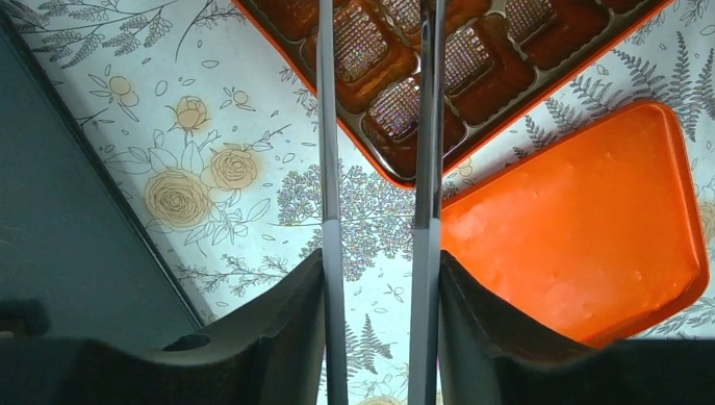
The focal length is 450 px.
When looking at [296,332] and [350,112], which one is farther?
[350,112]

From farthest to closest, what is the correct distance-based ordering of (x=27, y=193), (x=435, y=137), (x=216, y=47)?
(x=27, y=193), (x=216, y=47), (x=435, y=137)

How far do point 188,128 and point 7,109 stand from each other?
3.63 inches

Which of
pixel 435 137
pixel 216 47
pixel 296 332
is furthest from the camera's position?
pixel 216 47

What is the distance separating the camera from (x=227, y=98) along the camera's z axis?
0.258 meters

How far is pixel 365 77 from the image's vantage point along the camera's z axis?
239mm

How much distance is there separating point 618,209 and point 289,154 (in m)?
0.230

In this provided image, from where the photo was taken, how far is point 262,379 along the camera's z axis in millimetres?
69

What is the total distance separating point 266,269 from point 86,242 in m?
0.111

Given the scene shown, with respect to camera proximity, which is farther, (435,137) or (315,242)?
(315,242)

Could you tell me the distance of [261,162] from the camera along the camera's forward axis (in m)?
0.275

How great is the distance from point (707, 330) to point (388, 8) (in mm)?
383

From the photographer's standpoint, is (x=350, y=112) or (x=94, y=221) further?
(x=94, y=221)

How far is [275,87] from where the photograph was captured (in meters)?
0.257

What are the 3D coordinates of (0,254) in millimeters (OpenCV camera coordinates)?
(-219, 32, 289)

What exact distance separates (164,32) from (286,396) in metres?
0.219

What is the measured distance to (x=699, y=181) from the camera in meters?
0.302

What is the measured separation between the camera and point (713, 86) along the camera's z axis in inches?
10.72

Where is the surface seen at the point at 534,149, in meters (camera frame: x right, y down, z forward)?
(0.115, -0.035, 0.283)

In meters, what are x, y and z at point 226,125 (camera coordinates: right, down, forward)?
(-0.075, -0.045, 0.264)

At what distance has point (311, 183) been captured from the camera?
283 millimetres

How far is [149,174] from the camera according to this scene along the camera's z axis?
10.77 inches

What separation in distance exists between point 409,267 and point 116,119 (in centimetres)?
20.3
